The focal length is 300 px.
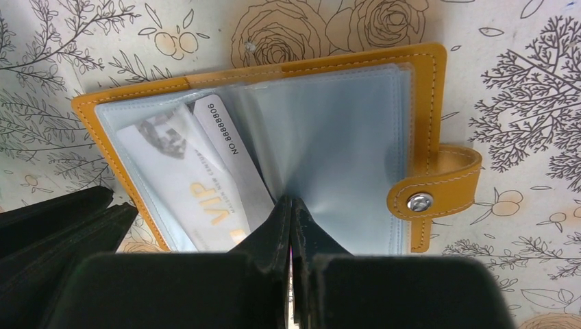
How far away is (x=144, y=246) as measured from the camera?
0.197 meters

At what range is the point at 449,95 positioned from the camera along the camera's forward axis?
11.3 cm

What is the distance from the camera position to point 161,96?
0.129m

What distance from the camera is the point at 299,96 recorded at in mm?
117

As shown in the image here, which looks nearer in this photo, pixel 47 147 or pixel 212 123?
pixel 212 123

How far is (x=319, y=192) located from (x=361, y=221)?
0.089 ft

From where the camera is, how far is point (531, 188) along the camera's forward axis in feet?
0.416

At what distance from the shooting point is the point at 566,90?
0.105m

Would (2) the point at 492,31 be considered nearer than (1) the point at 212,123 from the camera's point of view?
Yes

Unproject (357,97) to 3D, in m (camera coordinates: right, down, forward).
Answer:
(0.025, -0.027, 0.113)

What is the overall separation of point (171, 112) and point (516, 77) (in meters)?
0.136

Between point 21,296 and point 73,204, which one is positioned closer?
point 21,296

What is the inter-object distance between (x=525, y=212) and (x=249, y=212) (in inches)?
5.10

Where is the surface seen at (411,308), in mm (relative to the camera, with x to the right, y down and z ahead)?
(12, 14, 30)

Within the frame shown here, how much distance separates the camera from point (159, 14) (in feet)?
0.380

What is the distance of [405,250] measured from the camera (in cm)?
15.3

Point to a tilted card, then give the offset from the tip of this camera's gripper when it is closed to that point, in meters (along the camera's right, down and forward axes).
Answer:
(198, 182), offset (-0.046, -0.011, -0.005)

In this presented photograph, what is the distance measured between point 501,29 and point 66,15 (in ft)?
0.551
